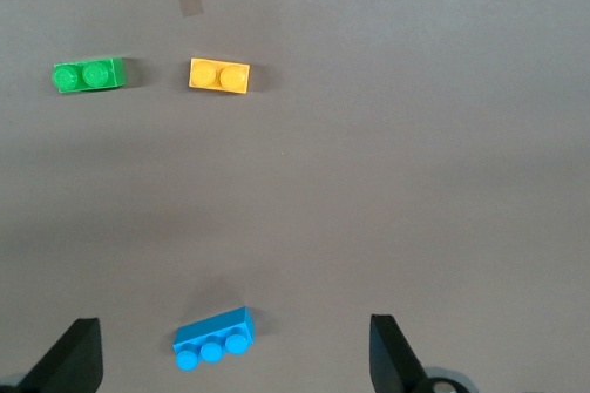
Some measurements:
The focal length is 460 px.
Q1. Could the gripper sweep through the whole left half of the photo and hit the green brick at (90,76)?
A1. Yes.

Q2. If crop_x is updated from the blue brick at (214,338)'s center x to the green brick at (90,76)'s center x, does the crop move toward the right or left?
A2. Left.

Q3. Scanning this photo from top to bottom, which of the blue brick at (214,338) or the green brick at (90,76) do you reach last?
A3. The blue brick.

